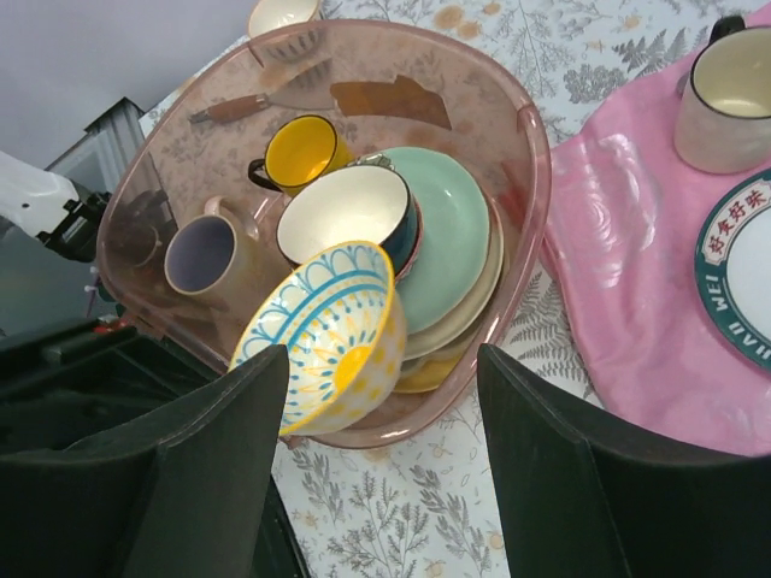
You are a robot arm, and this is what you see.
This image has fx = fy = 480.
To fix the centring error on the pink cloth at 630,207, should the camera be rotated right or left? Right.
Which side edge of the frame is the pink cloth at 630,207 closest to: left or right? Right.
